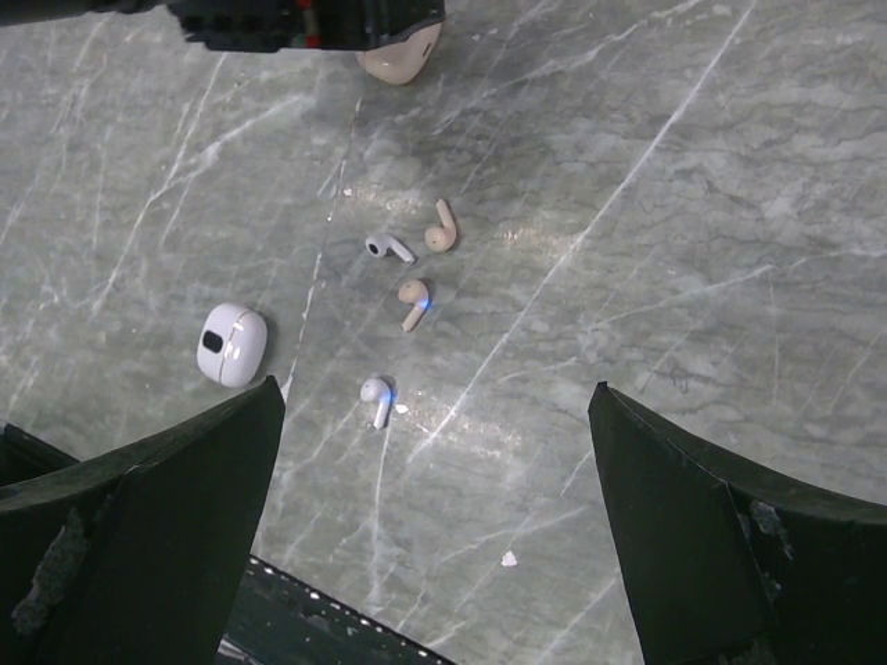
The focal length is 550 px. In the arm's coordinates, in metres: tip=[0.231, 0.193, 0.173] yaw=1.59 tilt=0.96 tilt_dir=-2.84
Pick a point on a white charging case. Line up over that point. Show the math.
White charging case: pixel (232, 342)
Spot straight below the gripper: (559, 371)
Gap right in the image ≈ -0.205 m
Gap up in the image ≈ 0.016 m
Image right, in the arm's axes = (cos(yaw), sin(yaw)) = (cos(1.59), sin(1.59)) = (-0.019, 1.000)
Image up, in the arm's axes = (-sin(yaw), cos(yaw)) = (-1.000, -0.019)
Move = gap right * image right + gap up * image up = -0.205 * (-0.019, 1.000) + 0.016 * (-1.000, -0.019) = (-0.012, -0.205) m
Target = tip + move = (0.231, 0.193) + (-0.012, -0.205) = (0.219, -0.012) m
Distance to move = sqrt((-0.012)^2 + (-0.205)^2) = 0.205 m
Lined up before moving (within 0.02 m)? 0.205 >= 0.02, so no
